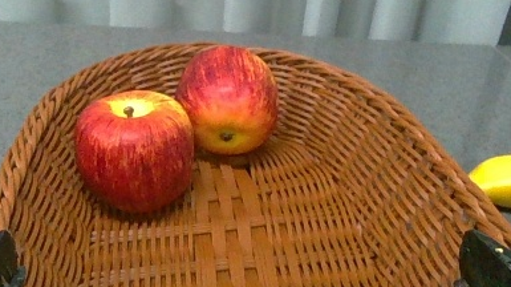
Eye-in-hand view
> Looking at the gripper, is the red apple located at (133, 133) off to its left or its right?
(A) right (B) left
(B) left
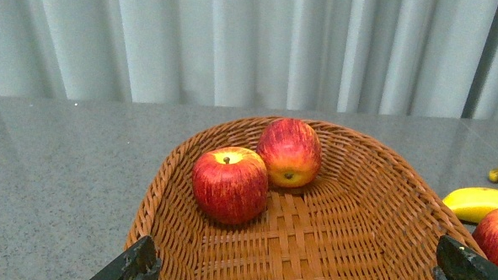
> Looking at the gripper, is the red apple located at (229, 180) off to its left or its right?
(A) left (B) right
(A) left
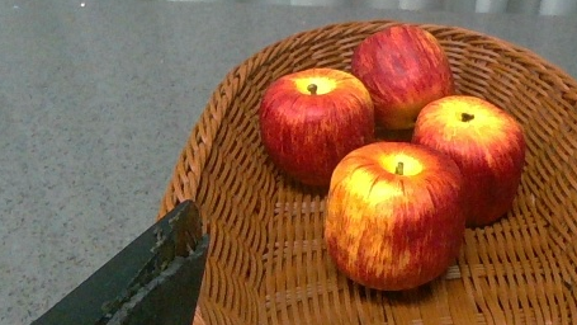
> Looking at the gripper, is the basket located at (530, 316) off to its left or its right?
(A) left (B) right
(B) right
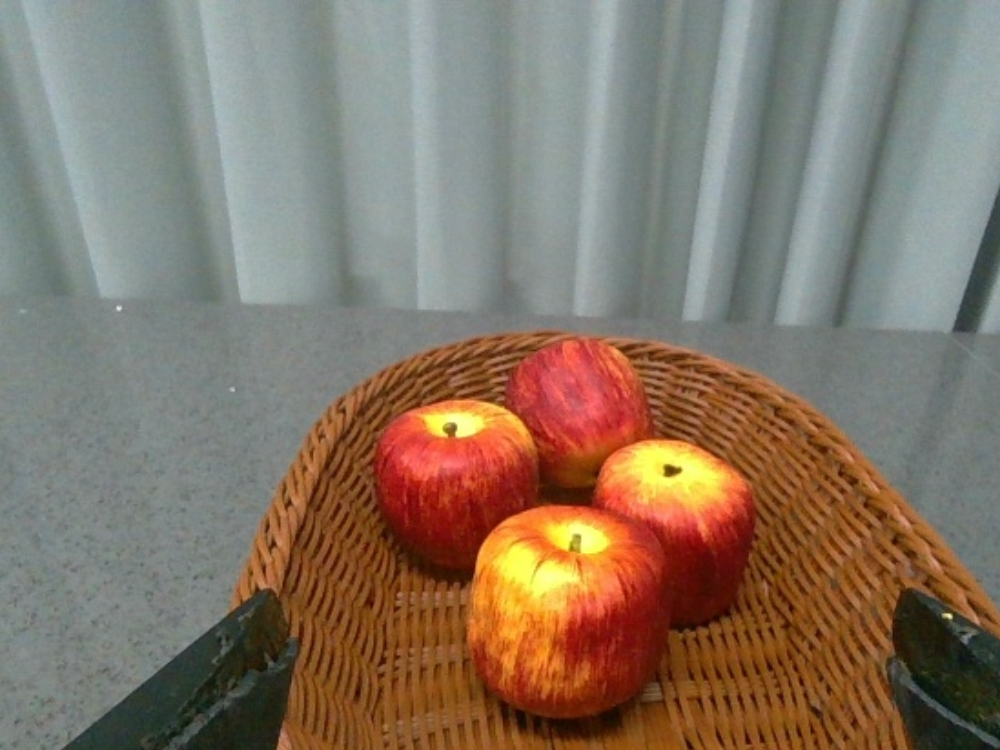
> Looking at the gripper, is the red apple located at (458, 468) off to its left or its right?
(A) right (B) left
(B) left
